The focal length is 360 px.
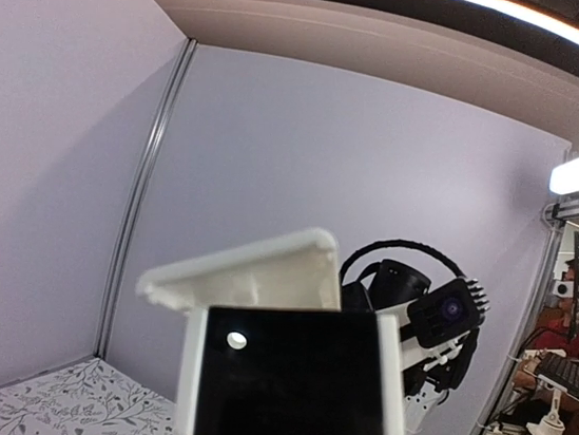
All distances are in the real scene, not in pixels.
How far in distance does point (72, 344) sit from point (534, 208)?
3.954ft

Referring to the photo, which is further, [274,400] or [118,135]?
[118,135]

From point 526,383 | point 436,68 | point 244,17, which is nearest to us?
point 526,383

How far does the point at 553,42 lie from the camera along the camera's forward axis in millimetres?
1993

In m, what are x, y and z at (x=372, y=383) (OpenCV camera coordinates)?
(0.016, 0.031, 0.062)

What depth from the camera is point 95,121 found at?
0.699 m

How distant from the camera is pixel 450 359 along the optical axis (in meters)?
0.516

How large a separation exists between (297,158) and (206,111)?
282mm

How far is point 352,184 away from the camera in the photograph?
2.654 feet

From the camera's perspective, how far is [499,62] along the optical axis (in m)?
2.074

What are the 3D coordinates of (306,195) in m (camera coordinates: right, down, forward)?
(0.039, -0.050, 0.829)

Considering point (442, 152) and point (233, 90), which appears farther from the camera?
point (233, 90)

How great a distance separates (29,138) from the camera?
1.777ft

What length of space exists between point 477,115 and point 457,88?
2035 mm

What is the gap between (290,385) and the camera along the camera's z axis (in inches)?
2.49

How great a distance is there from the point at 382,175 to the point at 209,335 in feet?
2.523

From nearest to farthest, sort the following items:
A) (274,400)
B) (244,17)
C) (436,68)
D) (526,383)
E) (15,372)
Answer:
(274,400) < (15,372) < (526,383) < (436,68) < (244,17)

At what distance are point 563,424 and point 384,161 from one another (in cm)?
124.3

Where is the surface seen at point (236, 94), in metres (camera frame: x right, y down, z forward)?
(-0.136, -0.316, 0.885)

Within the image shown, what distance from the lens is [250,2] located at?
242.7 centimetres

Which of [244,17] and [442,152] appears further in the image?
[244,17]

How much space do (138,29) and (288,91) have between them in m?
0.400

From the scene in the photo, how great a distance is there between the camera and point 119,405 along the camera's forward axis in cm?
69.8
